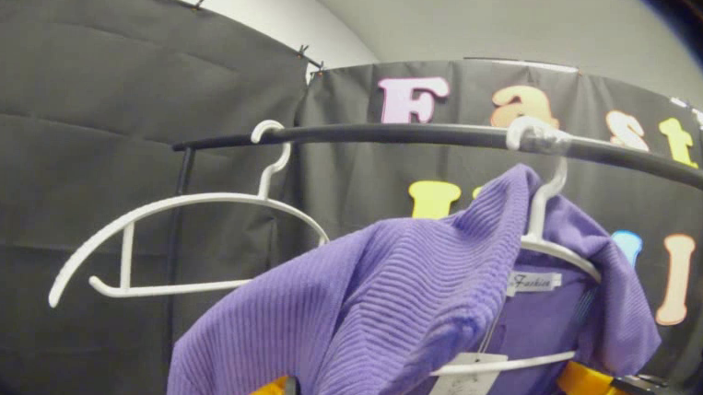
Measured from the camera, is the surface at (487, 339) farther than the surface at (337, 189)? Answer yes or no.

No

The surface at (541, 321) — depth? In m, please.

The range from the camera to the surface at (541, 321) is 0.182 m.

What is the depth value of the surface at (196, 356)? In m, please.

The depth of the surface at (196, 356) is 0.116 m.

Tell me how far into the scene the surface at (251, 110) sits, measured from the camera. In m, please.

In this image, the depth of the surface at (251, 110) is roughly 1.163 m.

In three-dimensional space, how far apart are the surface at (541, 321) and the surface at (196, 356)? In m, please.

Measured point to point, the surface at (541, 321) and the surface at (196, 356) are 0.247 m apart.

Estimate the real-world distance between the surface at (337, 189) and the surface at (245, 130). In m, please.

The real-world distance between the surface at (337, 189) and the surface at (245, 130) is approximately 0.470 m.

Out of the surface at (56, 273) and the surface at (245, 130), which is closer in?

Between the surface at (56, 273) and the surface at (245, 130), the one closer to the camera is the surface at (56, 273).

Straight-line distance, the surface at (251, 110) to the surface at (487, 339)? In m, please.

In the real scene, the surface at (251, 110) and the surface at (487, 339) are separated by 1.241 m, point to point.

